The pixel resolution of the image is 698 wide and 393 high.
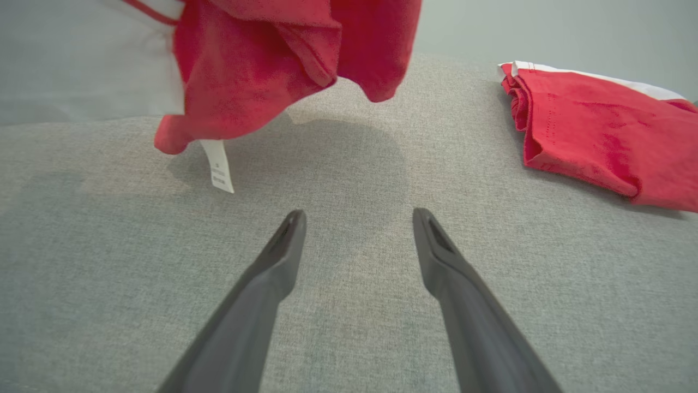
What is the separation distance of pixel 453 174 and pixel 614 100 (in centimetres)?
13.6

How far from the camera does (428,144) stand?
0.224 m

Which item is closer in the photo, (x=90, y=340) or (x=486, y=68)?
(x=90, y=340)

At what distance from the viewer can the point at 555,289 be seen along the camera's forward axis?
0.152 m

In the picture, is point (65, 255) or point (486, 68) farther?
point (486, 68)

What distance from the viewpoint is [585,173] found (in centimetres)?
18.9

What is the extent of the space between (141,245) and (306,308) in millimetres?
113

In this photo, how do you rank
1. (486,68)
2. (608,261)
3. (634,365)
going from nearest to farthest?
(634,365) < (608,261) < (486,68)

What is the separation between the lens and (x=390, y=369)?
0.435 feet

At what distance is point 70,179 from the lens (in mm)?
196

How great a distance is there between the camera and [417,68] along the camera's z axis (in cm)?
32.0

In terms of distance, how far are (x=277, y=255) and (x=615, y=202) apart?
0.241 metres

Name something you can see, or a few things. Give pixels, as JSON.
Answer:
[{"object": "white label", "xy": [218, 163]}]

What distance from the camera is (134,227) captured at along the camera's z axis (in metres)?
0.172

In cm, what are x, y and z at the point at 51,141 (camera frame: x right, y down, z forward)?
(-26.2, -4.7, 22.3)

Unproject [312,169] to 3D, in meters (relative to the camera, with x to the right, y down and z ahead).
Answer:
(-0.027, -0.019, 0.202)

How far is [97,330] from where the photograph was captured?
0.464ft

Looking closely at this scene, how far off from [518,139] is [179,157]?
0.282 m
